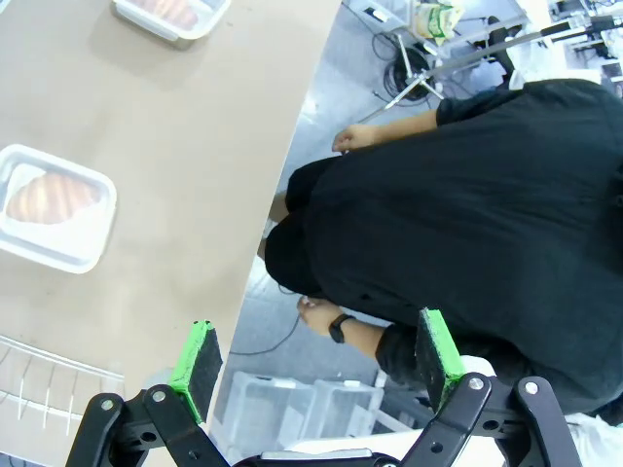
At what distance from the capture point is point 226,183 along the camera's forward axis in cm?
55.0

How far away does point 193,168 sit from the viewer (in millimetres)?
521

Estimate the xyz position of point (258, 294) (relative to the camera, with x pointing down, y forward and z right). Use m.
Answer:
(0.228, 1.522, -0.230)

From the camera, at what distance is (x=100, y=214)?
45.2cm

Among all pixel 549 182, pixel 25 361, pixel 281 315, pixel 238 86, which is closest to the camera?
pixel 549 182

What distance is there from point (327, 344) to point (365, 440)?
39.00 inches

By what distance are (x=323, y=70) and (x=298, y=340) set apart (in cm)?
134.6

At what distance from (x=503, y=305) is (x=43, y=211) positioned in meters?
0.582

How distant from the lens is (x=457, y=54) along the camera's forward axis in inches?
85.20

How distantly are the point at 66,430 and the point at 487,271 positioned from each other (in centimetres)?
64.4

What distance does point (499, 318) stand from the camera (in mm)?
367

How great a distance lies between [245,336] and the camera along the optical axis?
1493 millimetres

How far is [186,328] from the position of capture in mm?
520

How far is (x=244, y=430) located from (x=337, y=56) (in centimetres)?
192.8

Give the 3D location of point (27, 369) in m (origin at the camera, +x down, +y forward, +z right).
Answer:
(0.190, 0.382, -0.423)

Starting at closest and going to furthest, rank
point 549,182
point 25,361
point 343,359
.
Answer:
point 549,182 < point 25,361 < point 343,359

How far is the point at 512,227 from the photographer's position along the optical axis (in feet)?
1.177

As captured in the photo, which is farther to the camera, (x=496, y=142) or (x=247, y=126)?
(x=247, y=126)

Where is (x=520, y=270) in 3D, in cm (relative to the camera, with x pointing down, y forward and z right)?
(3.2, 34.7, 23.2)

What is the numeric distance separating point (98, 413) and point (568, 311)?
16.33 inches

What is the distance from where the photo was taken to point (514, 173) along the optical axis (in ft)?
1.201

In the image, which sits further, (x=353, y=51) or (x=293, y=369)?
(x=353, y=51)

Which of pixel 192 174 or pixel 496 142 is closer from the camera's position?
pixel 496 142
